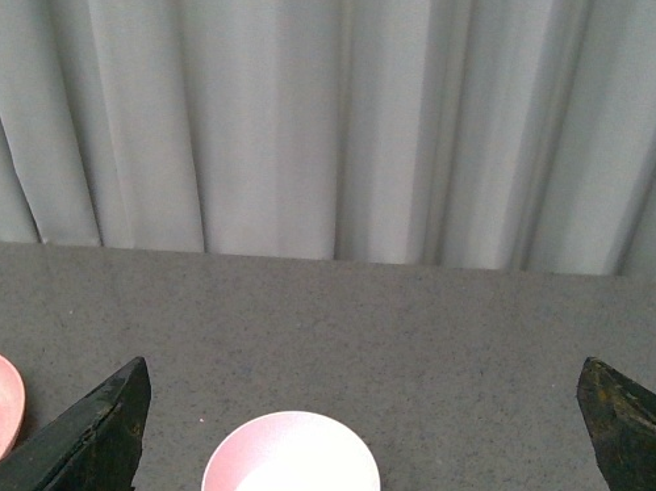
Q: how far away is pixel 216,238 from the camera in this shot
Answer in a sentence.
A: The depth of pixel 216,238 is 706 mm.
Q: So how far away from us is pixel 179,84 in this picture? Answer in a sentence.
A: The depth of pixel 179,84 is 587 mm.
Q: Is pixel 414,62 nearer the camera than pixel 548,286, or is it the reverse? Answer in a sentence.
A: Of pixel 414,62 and pixel 548,286, the one in front from the camera's view is pixel 414,62.
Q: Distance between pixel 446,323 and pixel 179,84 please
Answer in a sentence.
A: The vector from pixel 446,323 to pixel 179,84 has a length of 403 mm.
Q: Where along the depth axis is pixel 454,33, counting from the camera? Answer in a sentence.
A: Along the camera's viewing axis, pixel 454,33 is 581 mm out.
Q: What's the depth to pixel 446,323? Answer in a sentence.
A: From the lens, pixel 446,323 is about 586 mm away.
